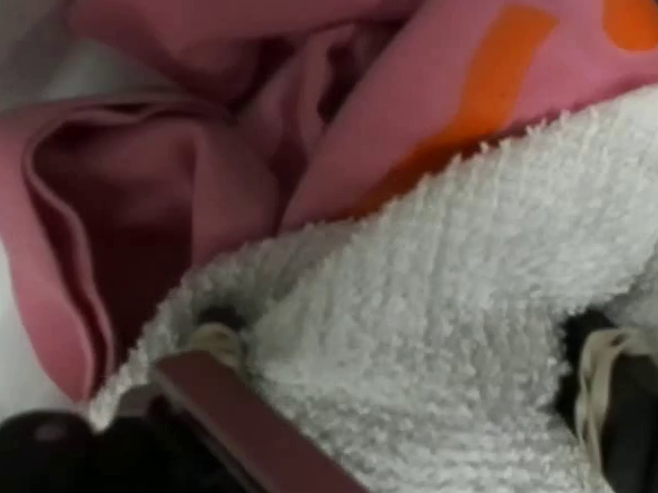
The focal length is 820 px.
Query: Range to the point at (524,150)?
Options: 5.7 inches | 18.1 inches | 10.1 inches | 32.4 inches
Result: 5.7 inches
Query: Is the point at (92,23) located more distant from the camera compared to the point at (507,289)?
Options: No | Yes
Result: Yes
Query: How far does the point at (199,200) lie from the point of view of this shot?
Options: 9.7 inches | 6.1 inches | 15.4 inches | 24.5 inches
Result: 6.1 inches
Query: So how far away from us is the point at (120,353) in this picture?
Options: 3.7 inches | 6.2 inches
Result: 6.2 inches
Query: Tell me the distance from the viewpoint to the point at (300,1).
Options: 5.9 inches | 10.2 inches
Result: 5.9 inches
